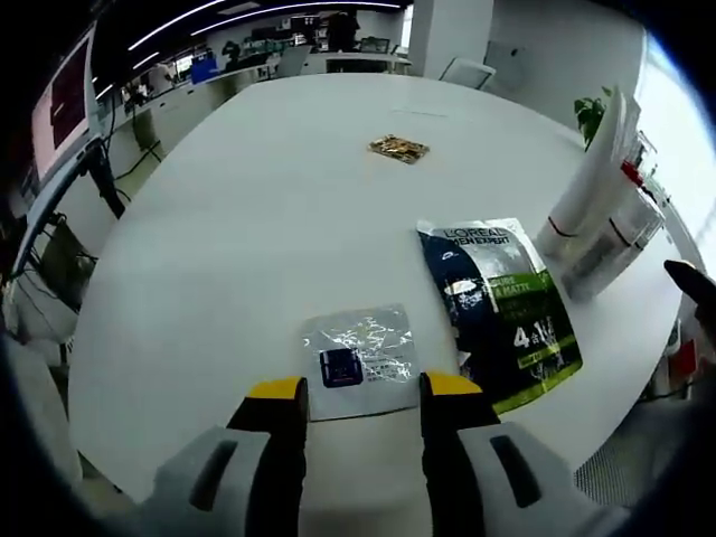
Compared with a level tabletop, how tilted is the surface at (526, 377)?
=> About 3°
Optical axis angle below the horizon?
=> About 55°
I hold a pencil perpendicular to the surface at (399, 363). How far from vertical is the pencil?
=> About 0°
